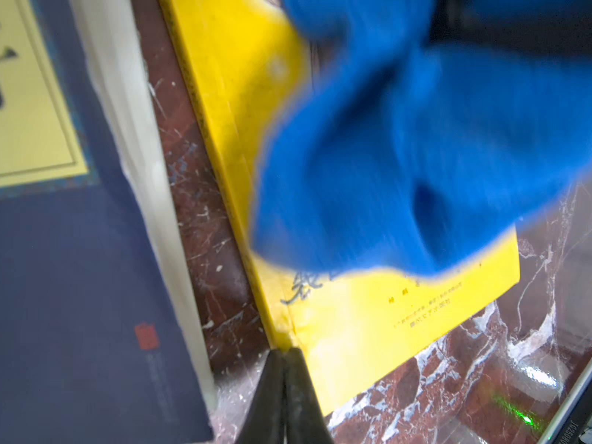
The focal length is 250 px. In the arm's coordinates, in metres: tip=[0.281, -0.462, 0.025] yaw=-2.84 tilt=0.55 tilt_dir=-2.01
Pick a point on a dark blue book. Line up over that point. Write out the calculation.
Dark blue book: pixel (46, 269)
Going straight down, the gripper lands at: (282, 356)
Error right in the image ≈ -0.071 m
Error up in the image ≈ 0.039 m
Image right, in the arm's axes = (cos(yaw), sin(yaw)) = (cos(-2.84), sin(-2.84)) = (-0.955, -0.297)
Image up, in the arm's axes = (-sin(yaw), cos(yaw)) = (0.297, -0.955)
Move = error right × image right + error up × image up = -0.071 × (-0.955, -0.297) + 0.039 × (0.297, -0.955) = (0.079, -0.016) m
New position = tip + move = (0.281, -0.462) + (0.079, -0.016) = (0.360, -0.478) m
Length of the move = √(0.079² + (-0.016)²) = 0.081 m
Lined up to begin with (within 0.02 m)? 0.081 ≥ 0.02, so no
